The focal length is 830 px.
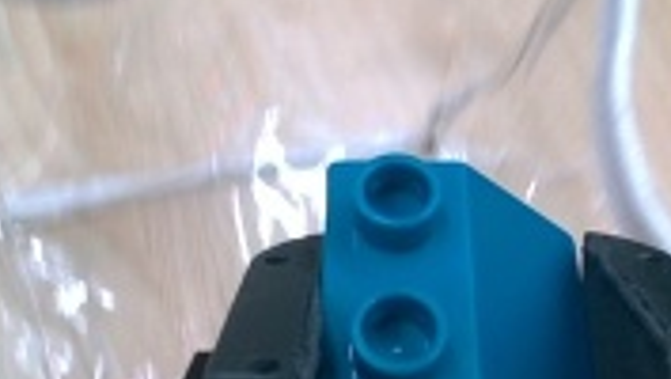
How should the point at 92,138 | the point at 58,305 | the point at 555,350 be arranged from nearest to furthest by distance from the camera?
1. the point at 555,350
2. the point at 58,305
3. the point at 92,138

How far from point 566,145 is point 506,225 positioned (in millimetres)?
320

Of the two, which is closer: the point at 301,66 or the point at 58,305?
the point at 58,305

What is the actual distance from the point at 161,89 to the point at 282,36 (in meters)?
0.063

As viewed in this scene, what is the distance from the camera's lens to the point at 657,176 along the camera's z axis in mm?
395

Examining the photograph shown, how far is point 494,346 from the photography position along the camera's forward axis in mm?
75

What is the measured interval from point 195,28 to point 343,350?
0.320m

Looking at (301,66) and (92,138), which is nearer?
(92,138)

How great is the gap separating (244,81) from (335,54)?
0.046m

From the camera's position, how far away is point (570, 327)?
89mm

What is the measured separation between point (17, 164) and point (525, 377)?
0.288m

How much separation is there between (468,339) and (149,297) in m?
0.249

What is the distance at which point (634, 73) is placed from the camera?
42.7 cm

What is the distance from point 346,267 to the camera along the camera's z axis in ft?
0.264

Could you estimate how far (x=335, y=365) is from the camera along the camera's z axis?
7.5cm

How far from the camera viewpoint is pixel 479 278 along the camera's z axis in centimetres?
7.8

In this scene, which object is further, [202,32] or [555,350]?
[202,32]

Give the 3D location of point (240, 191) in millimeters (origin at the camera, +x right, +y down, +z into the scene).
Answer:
(-38, 1, 339)

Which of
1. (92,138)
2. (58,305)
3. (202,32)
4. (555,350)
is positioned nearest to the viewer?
(555,350)

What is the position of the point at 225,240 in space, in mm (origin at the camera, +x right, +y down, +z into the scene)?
(-43, 21, 327)

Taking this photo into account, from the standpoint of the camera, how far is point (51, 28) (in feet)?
1.192

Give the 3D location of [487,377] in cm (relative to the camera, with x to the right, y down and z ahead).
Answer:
(1.4, 1.7, 7.3)

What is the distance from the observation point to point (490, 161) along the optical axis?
0.376m
